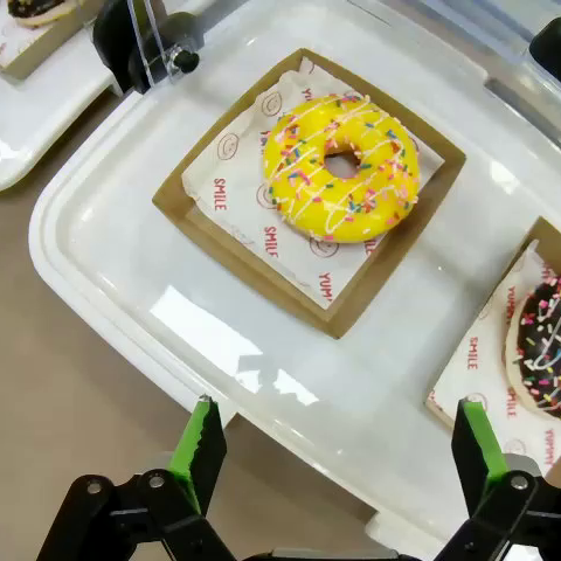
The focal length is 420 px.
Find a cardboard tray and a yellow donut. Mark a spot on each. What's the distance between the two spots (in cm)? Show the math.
Cardboard tray: at (172, 201), depth ~ 23.0 cm
Yellow donut: at (344, 210), depth ~ 22.5 cm
Offset in the image plane ~ 9.8 cm
Depth offset = 23.0 - 22.5 = 0.5 cm
Distance = sqrt(offset in the image plane**2 + depth offset**2) = sqrt(9.8**2 + 0.5**2) = 9.8 cm
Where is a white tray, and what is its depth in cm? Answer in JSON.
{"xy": [341, 402], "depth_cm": 24.1}
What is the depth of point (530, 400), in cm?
23.2
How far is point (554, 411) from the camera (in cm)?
22.1
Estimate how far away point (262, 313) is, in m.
0.245
